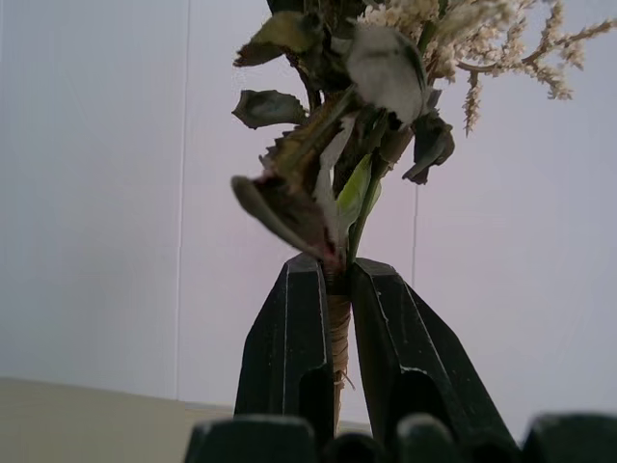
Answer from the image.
Input: Checking: how far is the point at 334,58 from my camera right now, in millimeters? Reply in plain English.
Output: Estimated at 82 millimeters.
Input: Depth estimate for the rose bouquet at 346,203, please. Answer in millimeters. Reply in plain English.
Output: Looks like 92 millimeters.
Input: The point at 143,48 closer than the point at 357,82? (yes/no)
Output: no
Input: Has the point at 447,356 got more than 100 millimeters of space between it and the camera? (yes/no)
Output: no
Input: Taking depth into account, what's the distance between the rose bouquet at 346,203 and the point at 449,39, in millimeters? Reply in plain English.
Output: They're about 45 millimeters apart.
Input: How far is the point at 449,39 from where the picture was taken, in millimeters? Reply in plain English.
Output: It's about 89 millimeters away.
Input: Find the depth of the point at 201,228. Answer in millimeters. Reply in plain English.
Output: About 640 millimeters.
